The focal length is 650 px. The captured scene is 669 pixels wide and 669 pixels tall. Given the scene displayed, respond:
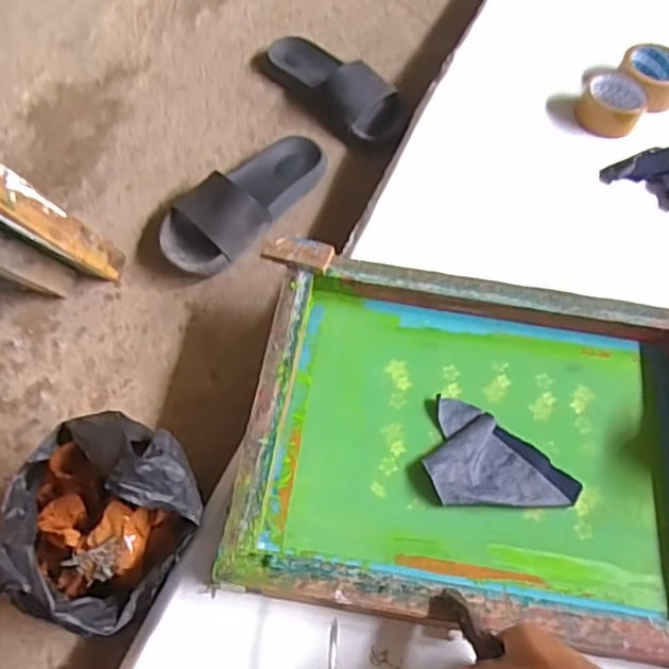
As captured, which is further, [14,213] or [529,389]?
[529,389]

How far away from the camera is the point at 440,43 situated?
1.005 m

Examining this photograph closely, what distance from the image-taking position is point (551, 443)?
65.9 centimetres

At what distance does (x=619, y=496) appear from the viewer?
632mm

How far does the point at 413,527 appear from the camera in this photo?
61.2cm

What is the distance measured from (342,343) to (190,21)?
678 millimetres

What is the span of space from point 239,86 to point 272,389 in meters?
0.568

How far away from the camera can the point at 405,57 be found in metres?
1.038

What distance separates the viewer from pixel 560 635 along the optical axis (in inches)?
21.22

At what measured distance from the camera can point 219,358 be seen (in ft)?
2.555

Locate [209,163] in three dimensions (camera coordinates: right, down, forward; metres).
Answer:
(-0.176, -0.242, 0.918)

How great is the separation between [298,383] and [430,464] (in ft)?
0.521

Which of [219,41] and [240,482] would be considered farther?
[219,41]

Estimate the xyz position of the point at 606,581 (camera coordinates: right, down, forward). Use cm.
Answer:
(25.0, 22.7, 59.9)

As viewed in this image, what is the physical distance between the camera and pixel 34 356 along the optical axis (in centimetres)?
76.6

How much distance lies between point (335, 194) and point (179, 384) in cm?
32.2

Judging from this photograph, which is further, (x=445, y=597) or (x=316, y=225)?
(x=316, y=225)

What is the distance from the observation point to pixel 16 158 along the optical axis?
3.006 ft

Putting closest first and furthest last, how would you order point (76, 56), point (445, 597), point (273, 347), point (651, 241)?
point (445, 597) → point (273, 347) → point (651, 241) → point (76, 56)

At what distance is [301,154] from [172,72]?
28.7cm

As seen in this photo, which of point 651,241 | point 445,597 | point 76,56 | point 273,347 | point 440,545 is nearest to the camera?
point 445,597

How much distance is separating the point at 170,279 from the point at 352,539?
40.8 centimetres

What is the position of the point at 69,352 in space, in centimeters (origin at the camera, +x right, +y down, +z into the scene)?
(-31.4, 2.1, 77.3)
